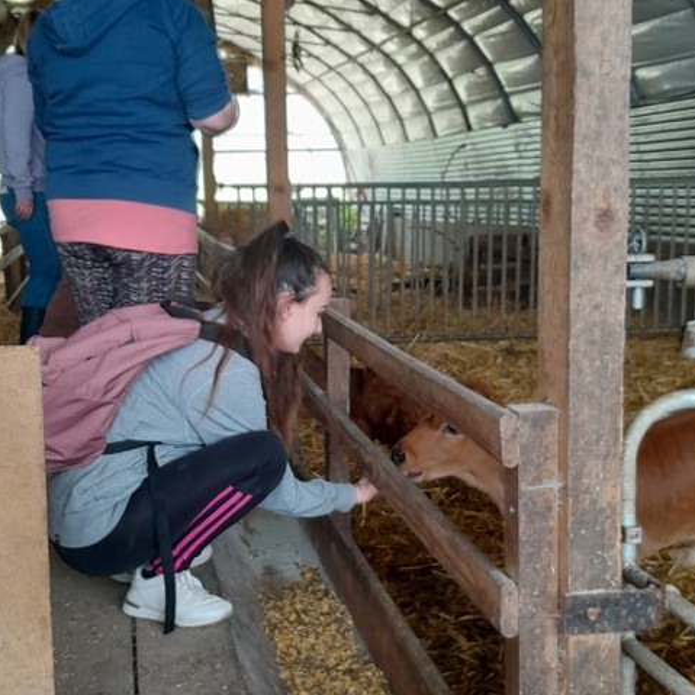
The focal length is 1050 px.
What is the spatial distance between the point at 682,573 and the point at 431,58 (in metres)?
13.0

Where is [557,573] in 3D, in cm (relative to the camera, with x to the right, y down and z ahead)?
(42, 45, 210)

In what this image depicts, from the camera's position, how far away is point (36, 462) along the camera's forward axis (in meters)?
1.81

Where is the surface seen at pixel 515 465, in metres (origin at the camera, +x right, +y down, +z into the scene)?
(0.32, 0.23, 2.04)

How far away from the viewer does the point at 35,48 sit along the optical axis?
3411 mm

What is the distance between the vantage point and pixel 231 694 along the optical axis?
2.51m

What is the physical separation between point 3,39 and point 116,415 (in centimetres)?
1012

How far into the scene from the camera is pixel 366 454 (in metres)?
3.05

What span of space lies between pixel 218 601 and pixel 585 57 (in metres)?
1.75

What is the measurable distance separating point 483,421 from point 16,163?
2806 mm

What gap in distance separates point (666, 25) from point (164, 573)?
29.9ft

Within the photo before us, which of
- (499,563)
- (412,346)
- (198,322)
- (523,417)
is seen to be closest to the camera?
(523,417)

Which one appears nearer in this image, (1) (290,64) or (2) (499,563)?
(2) (499,563)

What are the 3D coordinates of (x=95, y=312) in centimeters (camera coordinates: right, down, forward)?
(-83, -11, 344)

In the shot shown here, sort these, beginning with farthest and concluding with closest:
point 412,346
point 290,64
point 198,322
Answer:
point 290,64
point 412,346
point 198,322

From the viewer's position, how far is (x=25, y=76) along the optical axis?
13.7 ft

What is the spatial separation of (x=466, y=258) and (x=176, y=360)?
306 inches

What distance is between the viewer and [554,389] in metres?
2.06

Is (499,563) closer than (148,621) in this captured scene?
No

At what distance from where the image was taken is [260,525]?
13.5ft

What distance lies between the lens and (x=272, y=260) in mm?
2596

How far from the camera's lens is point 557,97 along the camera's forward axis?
2.00 m

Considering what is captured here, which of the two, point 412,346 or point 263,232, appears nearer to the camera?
point 263,232
